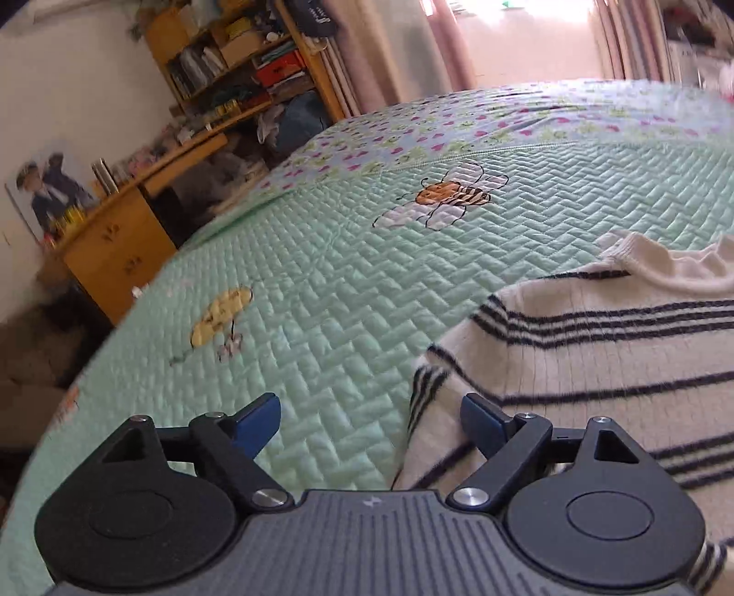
Q: I need to know if point 523,182 is closer than 18 centimetres to the camera. Yes or no?
A: no
Q: I need to know if point 507,179 is closer than 60 centimetres to the camera. Yes or no?
A: yes
Q: I need to know if point 541,391 is closer than 20 centimetres to the camera. Yes or no?
A: yes
Q: I need to know if point 652,290 is closer than 10 centimetres to the camera. Yes or no?
A: no
Q: I need to know if point 460,244 is closer than 62 centimetres to the camera. Yes or no?
A: yes
